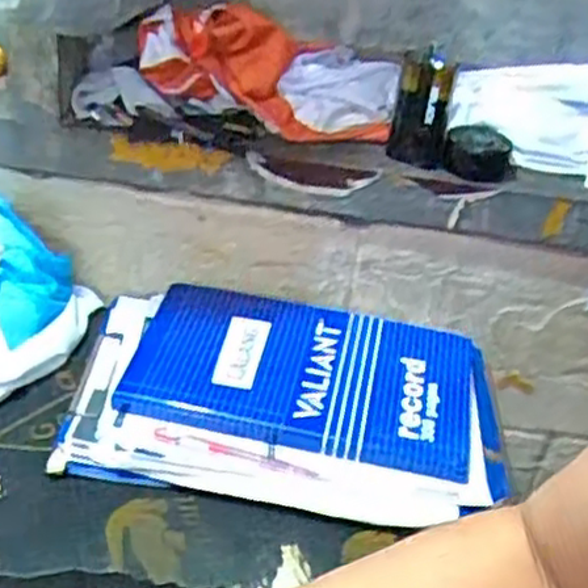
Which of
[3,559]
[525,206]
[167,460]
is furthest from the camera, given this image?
[525,206]

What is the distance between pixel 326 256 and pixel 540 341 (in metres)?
0.220

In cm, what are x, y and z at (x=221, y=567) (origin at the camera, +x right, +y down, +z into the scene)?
(-5.0, 18.9, 58.9)

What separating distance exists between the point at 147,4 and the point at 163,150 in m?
0.121

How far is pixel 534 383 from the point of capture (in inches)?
33.94

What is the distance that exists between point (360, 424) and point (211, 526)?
0.151 metres

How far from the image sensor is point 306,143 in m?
0.770

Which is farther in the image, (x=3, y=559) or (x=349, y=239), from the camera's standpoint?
(x=349, y=239)

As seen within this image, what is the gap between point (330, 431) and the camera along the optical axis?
2.251ft

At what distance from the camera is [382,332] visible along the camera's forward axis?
796mm

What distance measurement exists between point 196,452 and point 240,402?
6.4 centimetres

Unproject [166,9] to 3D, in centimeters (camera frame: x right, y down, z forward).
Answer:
(-11.1, -24.4, 77.5)

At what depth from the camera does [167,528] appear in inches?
24.12

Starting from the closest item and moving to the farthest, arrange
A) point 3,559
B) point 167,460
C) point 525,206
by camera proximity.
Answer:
point 3,559, point 167,460, point 525,206

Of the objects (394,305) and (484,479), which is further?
(394,305)

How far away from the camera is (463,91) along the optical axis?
797 mm

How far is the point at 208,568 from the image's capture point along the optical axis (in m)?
0.589

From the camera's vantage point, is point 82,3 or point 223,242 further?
point 223,242

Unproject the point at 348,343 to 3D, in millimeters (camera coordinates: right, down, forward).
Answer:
(48, 44, 781)

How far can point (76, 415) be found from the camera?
687 mm

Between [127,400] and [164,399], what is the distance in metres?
0.029

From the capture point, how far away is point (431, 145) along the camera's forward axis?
29.48 inches

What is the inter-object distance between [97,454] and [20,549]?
3.76 inches
